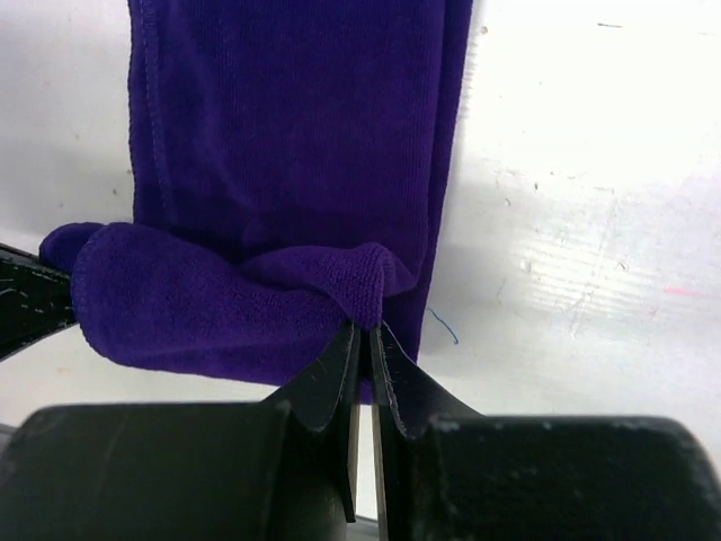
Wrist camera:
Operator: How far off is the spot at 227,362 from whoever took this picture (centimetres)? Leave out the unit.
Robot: 18.7
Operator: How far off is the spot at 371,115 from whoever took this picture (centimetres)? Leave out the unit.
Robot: 19.1
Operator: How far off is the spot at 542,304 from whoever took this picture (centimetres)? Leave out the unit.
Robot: 21.0
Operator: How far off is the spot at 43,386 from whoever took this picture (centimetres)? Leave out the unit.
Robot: 28.6
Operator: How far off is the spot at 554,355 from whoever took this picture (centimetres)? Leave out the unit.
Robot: 21.6
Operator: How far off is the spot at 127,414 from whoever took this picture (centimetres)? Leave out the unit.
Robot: 3.4
